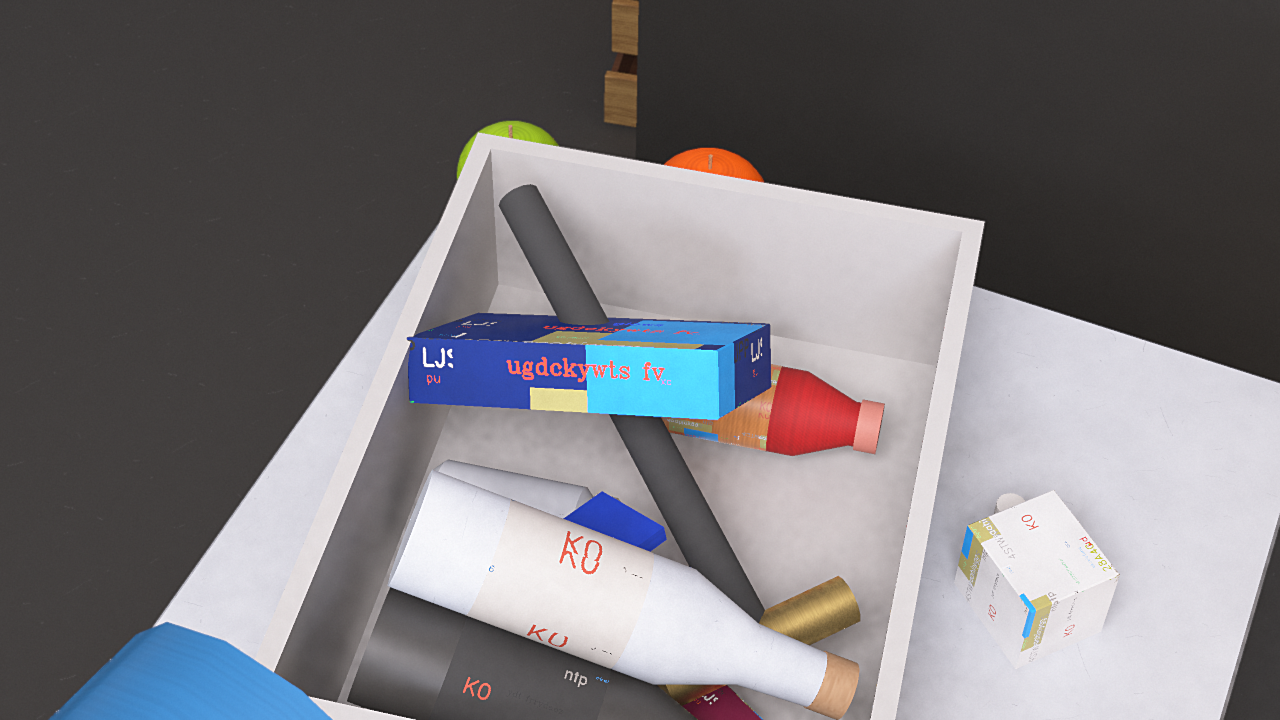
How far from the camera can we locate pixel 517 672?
3.222 feet

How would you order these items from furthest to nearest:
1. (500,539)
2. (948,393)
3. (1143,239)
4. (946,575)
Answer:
(1143,239), (946,575), (948,393), (500,539)

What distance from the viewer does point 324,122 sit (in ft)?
9.02

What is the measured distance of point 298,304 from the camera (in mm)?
2535

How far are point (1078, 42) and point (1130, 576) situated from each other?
0.46m

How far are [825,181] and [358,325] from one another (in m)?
0.99

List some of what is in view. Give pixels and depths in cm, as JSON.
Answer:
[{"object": "bottle", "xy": [601, 599], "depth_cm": 97.3}]

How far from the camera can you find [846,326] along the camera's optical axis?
124.5 centimetres

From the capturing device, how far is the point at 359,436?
106.1cm

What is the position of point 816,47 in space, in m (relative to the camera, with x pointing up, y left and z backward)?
(0.238, -0.134, -1.563)

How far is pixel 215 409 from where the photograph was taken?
2.42 metres

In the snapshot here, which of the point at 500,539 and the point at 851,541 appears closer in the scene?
the point at 500,539

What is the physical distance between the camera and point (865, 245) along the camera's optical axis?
1.19 m

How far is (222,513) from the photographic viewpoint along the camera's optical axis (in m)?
2.33

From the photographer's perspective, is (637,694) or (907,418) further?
(907,418)

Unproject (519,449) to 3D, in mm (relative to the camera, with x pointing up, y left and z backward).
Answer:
(-53, 71, -1206)

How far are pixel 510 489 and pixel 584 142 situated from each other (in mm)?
1661

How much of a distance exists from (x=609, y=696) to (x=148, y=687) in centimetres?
52.3
